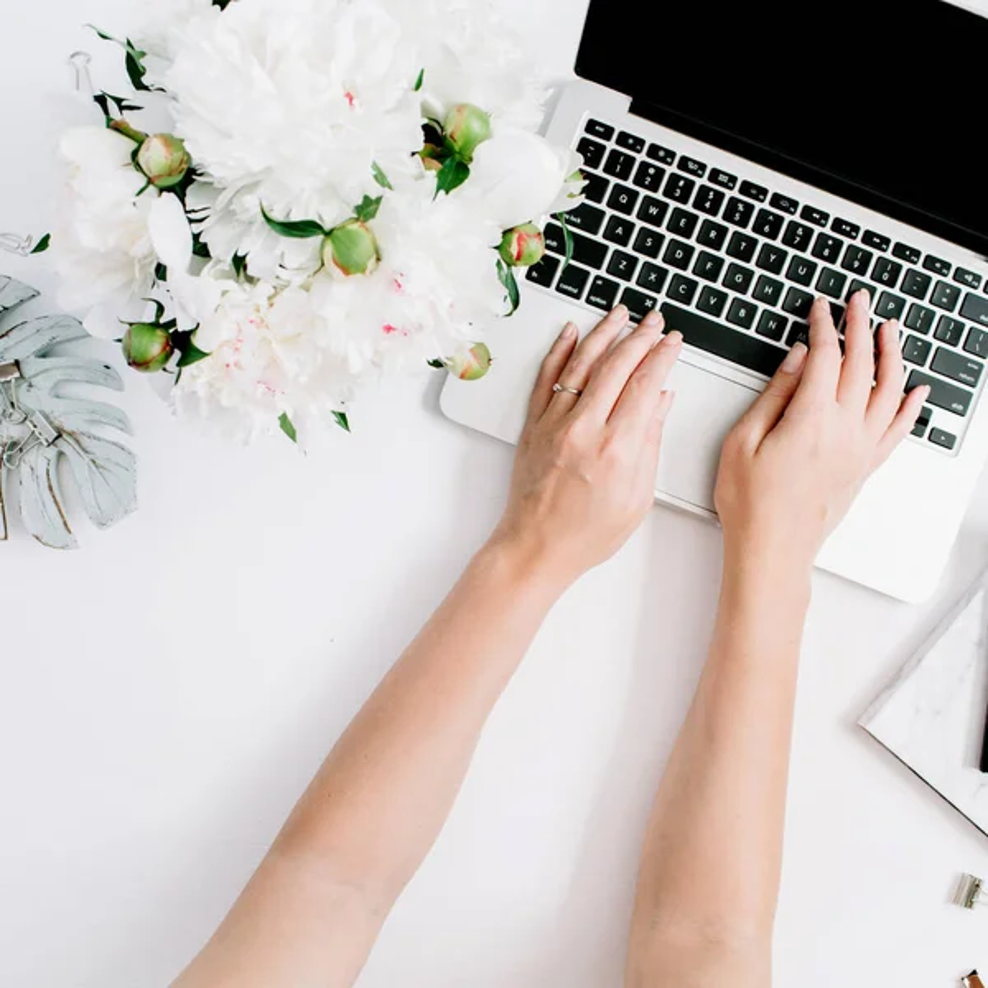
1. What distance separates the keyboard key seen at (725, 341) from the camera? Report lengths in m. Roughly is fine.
approximately 0.80 meters
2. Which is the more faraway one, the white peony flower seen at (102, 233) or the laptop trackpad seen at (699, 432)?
the laptop trackpad
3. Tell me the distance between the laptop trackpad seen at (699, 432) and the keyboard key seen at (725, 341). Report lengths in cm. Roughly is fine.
approximately 6 centimeters
